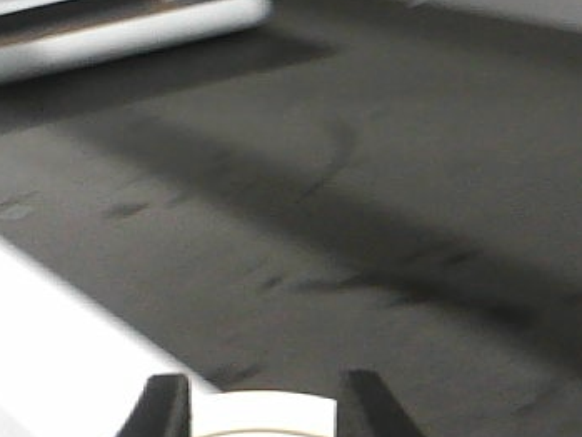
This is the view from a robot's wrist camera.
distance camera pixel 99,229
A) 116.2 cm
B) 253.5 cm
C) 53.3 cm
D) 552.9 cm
C
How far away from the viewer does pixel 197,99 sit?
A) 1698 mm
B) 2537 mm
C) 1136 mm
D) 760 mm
D
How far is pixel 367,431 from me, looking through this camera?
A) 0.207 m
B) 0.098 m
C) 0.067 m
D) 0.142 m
B
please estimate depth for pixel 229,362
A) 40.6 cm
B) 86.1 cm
A
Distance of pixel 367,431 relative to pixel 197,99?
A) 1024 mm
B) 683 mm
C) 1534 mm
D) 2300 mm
B
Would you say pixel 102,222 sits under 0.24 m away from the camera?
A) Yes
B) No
B
